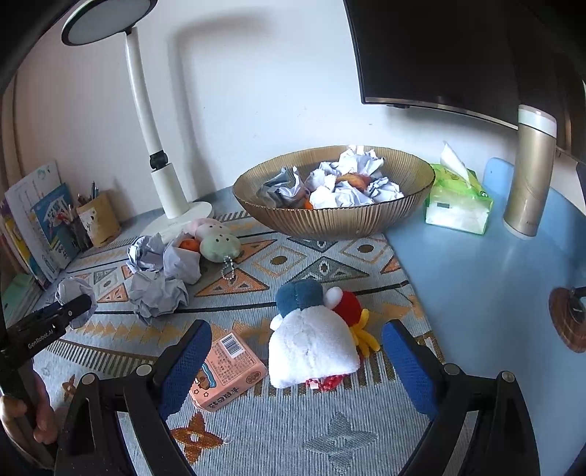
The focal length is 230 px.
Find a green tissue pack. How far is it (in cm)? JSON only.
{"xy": [458, 205], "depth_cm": 23.8}
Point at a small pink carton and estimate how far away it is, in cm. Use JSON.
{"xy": [227, 370], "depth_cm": 13.9}
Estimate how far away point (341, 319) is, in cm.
14.9
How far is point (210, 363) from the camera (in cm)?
14.4
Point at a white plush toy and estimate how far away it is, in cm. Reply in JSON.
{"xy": [311, 352], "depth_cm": 13.0}
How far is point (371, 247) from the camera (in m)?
0.254
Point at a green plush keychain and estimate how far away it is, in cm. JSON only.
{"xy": [220, 247], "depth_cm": 25.2}
